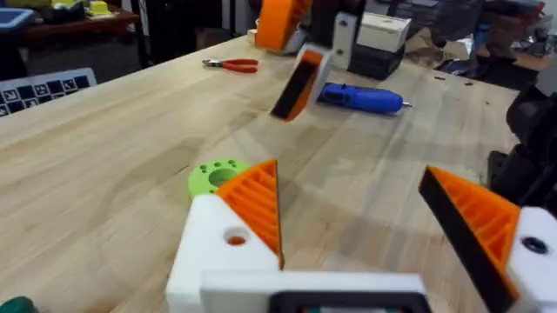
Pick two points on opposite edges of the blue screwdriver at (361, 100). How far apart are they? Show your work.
True size ≈ 4.7 cm
Edges: (360, 111), (364, 87)
Size in pixels = sqrt((364 - 360)^2 + (111 - 87)^2) = 24 px
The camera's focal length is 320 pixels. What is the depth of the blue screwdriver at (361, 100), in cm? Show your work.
Distance = focal length * true size / size in pixels = 320 * 4.7 / 24 = 62.7 cm
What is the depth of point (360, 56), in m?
0.772
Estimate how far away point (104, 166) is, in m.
0.433
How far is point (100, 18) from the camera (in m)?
1.361
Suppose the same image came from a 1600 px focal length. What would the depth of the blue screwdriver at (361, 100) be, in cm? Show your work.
Distance = focal length * true size / size in pixels = 1600 * 4.7 / 24 = 313.3 cm
